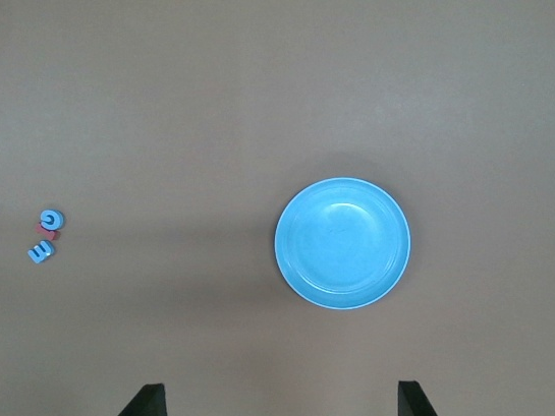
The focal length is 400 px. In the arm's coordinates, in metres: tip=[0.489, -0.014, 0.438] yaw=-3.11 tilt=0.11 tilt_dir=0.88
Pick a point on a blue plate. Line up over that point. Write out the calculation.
Blue plate: at (342, 231)
Going straight down, the gripper lands at: (318, 228)
Error right in the picture ≈ 0.036 m
Error up in the picture ≈ -0.005 m
Picture right, in the arm's axes = (cos(yaw), sin(yaw)) = (cos(-3.11), sin(-3.11)) = (-1.000, -0.032)
Picture up, in the arm's axes = (-sin(yaw), cos(yaw)) = (0.032, -1.000)
Move = error right × picture right + error up × picture up = 0.036 × (-1.000, -0.032) + (-0.005) × (0.032, -1.000) = (-0.036, 0.004) m
New position = tip + move = (0.489, -0.014) + (-0.036, 0.004) = (0.453, -0.010) m
Length of the move = √((-0.036)² + 0.004²) = 0.036 m
Already lined up (within 0.02 m)? 0.036 ≥ 0.02, so no
